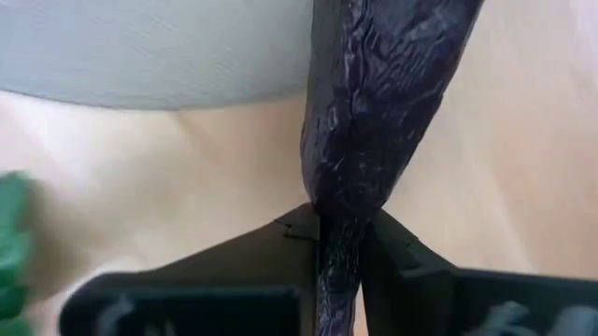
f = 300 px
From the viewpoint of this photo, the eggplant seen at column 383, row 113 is 2.7 inches away.
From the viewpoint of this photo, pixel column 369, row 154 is 3.0 inches away.
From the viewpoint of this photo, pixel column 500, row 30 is 4.5 inches away.
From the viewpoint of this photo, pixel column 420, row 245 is 2.8 inches away.
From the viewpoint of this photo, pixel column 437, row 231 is 5.3 inches away.
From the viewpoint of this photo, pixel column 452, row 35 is 2.5 inches away.
